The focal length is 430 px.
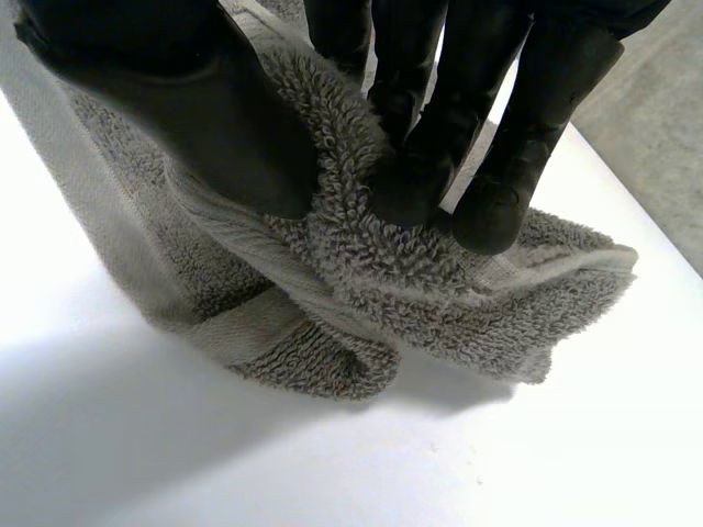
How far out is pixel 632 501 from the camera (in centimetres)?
30.5

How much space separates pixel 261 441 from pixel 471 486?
0.13m

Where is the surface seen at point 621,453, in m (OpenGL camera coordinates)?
(0.207, -0.147, -0.324)

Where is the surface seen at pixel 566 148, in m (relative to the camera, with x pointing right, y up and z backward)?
(0.309, 0.158, -0.609)

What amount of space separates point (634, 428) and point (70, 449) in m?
0.39

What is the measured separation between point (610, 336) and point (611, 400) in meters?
0.07

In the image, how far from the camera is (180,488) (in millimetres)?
205

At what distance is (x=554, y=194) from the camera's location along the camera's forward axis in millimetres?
520

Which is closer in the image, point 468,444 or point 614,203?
point 468,444

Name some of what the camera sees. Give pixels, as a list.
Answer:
- towel (439,286)

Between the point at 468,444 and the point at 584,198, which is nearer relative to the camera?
the point at 468,444

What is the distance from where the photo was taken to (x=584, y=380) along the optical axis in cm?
34.9

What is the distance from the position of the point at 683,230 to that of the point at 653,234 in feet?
0.16

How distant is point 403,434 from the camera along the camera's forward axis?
10.32 inches

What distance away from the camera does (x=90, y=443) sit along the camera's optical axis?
0.652 feet

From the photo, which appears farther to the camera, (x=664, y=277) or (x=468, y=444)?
(x=664, y=277)

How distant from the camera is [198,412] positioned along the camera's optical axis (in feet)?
0.73

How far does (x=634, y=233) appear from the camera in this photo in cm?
55.6
